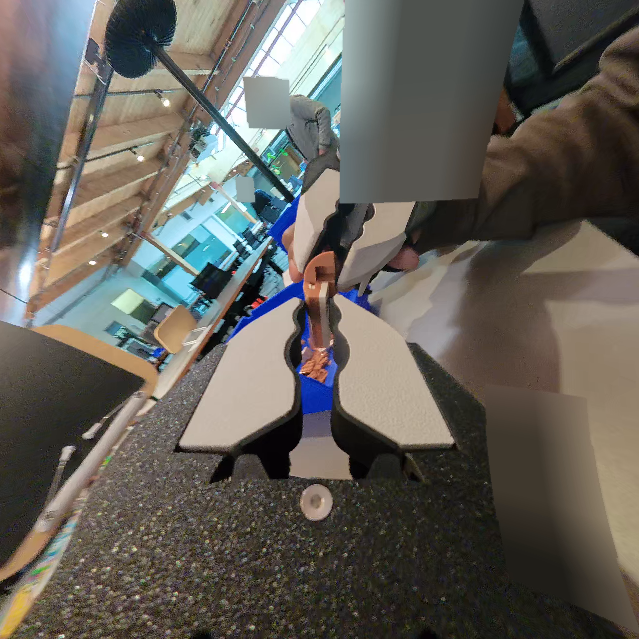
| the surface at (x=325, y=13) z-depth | 465.4 cm. |
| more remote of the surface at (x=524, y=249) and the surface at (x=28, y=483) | The surface at (x=28, y=483). |
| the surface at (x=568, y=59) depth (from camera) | 58.2 cm. |
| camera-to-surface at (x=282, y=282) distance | 422.3 cm. |
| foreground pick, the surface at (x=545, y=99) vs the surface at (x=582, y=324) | The surface at (x=582, y=324). |
